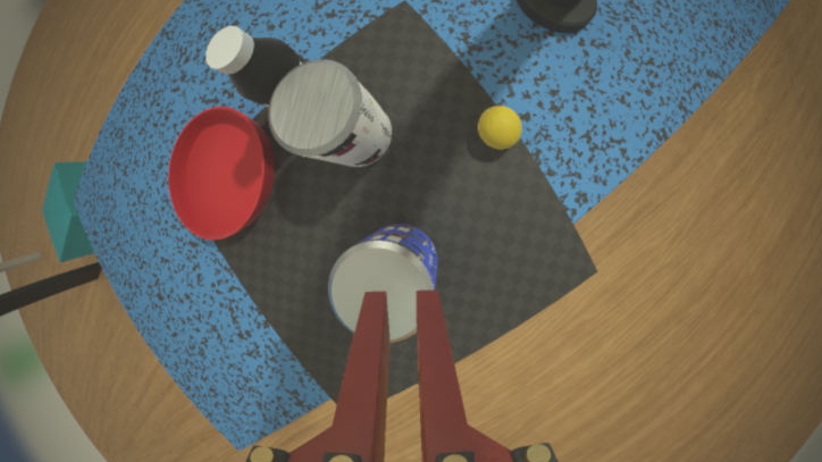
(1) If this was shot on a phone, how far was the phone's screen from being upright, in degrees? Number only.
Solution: 80
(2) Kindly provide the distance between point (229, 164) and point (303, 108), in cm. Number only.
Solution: 19.5
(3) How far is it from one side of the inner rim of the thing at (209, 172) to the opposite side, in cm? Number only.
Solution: 14.3
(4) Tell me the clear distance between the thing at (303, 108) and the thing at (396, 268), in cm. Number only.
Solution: 6.2
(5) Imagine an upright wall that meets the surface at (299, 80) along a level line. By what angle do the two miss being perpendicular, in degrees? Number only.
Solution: 0
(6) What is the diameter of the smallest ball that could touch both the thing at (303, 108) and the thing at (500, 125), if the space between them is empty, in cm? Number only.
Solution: 8.0
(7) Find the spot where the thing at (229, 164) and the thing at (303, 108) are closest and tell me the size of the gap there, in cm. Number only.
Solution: 6.1
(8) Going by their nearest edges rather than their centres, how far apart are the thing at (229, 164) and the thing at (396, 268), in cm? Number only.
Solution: 11.8
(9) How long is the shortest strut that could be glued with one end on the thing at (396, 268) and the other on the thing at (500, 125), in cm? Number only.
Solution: 10.2
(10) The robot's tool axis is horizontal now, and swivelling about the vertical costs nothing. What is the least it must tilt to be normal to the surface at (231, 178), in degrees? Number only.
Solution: 90
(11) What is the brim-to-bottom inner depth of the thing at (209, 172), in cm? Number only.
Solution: 2.6
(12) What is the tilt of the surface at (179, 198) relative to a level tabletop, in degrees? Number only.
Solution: 81
